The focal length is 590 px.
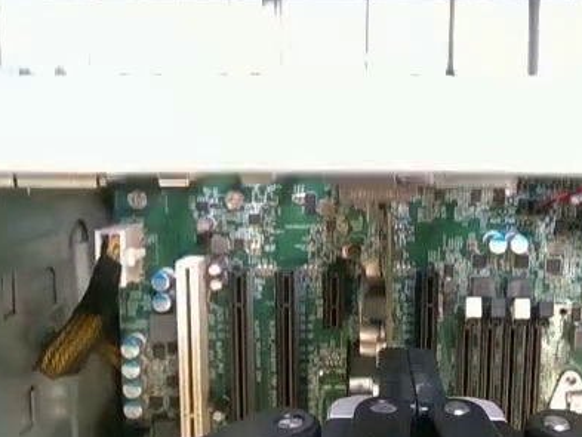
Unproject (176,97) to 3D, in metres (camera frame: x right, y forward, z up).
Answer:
(-0.019, 0.102, 0.021)

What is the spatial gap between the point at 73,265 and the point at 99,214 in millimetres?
29

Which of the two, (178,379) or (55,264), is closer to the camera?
(55,264)

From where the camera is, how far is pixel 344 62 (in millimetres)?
265

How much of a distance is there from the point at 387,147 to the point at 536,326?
17.7cm

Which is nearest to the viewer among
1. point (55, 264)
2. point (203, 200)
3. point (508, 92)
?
point (508, 92)

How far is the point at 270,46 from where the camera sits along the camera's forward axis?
0.877 ft

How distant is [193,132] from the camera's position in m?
0.10

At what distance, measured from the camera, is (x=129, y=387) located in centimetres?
26.3

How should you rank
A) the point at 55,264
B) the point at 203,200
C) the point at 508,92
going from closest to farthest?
the point at 508,92 < the point at 55,264 < the point at 203,200

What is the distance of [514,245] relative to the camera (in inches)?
9.46

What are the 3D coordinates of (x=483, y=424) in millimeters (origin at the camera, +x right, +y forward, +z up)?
(35, 103, -38)

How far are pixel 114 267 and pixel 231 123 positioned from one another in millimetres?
135

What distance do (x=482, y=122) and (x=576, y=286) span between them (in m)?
0.18

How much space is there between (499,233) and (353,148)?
166 mm

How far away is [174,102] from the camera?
10.2 centimetres

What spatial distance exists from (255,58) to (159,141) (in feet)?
0.58

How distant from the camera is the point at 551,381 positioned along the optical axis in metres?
0.25

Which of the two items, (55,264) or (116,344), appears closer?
(55,264)

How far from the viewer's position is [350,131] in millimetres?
100

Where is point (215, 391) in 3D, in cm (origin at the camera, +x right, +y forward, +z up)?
(-3.3, 26.7, -7.8)

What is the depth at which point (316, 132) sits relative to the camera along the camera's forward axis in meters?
0.10
